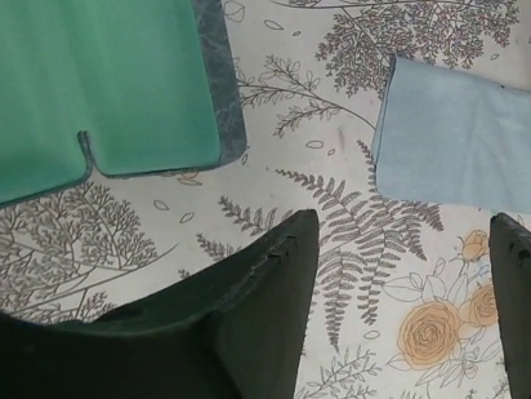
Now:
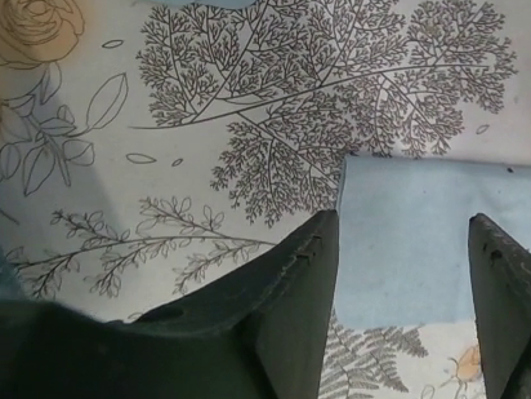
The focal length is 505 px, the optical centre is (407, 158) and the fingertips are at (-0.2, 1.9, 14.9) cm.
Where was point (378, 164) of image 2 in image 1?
[417, 67]
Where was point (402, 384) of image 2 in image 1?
[423, 252]
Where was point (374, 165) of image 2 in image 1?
[414, 68]
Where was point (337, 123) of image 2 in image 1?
[403, 30]
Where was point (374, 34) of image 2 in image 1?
out of view
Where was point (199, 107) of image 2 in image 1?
out of view
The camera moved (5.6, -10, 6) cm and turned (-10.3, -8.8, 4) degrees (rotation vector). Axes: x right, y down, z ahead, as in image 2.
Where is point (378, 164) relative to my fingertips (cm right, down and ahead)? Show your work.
Same point in image 1: (417, 67)
Lens distortion: small
Without the rotation = (417, 67) rotated by (10.3, 8.8, -4) degrees = (488, -36)
Disparity in y = -36 - 164 = -200 px
Pixels from centre = -36 - 158 = -194 px
Depth = (focal length * move down - pixels from centre * move ahead) / disparity = (505 * (-10) - (-194) * 6) / (-200) = (-5050 - (-1164)) / (-200) = -3886 / (-200) = 19.4 cm
Right of the camera = (x - centre x) * depth / focal length = (378 - 407) * 19.4 / 505 = -1.1 cm
Down from the camera = (y - centre y) * depth / focal length = (164 - 158) * 19.4 / 505 = 0.2 cm
From the fingertips = (right, down, depth) - fingertips = (-1.1, 0.2, 19.4) - (-0.2, 1.9, 14.9) = (-0.9, -1.7, 4.5) cm
Would closing now pinch that exact spot? no
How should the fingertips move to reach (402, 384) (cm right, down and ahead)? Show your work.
Same point in image 1: (423, 252)
Lens distortion: small
Without the rotation = (423, 252) rotated by (10.3, 8.8, -4) degrees = (504, 157)
Disparity in y = 157 - 384 = -227 px
Pixels from centre = 157 - 158 = -1 px
Depth = (focal length * move down - pixels from centre * move ahead) / disparity = (505 * (-10) - (-1) * 6) / (-227) = (-5050 - (-6)) / (-227) = -5044 / (-227) = 22.2 cm
Right of the camera = (x - centre x) * depth / focal length = (402 - 407) * 22.2 / 505 = -0.2 cm
Down from the camera = (y - centre y) * depth / focal length = (384 - 158) * 22.2 / 505 = 9.9 cm
From the fingertips = (right, down, depth) - fingertips = (-0.2, 9.9, 22.2) - (-0.2, 1.9, 14.9) = (0.0, 8.0, 7.3) cm
Would closing now pinch that exact spot? no
